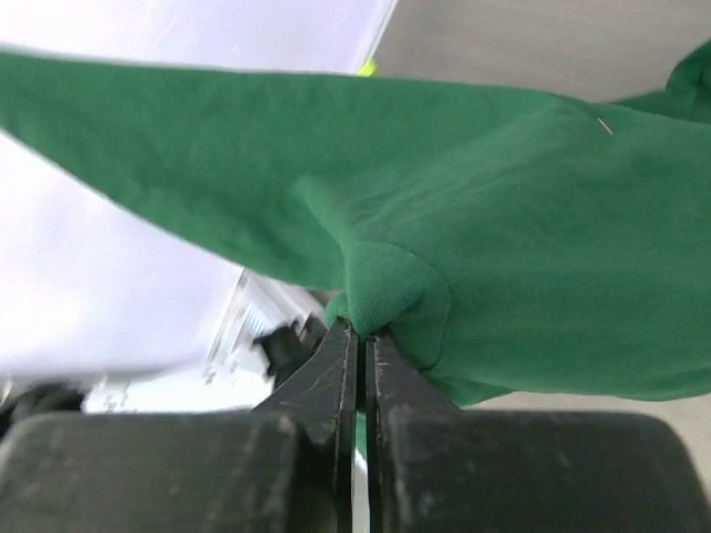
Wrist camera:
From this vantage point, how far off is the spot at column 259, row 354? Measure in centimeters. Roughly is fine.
Around 59 cm.
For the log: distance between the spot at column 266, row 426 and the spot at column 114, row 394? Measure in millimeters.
Around 566 mm.
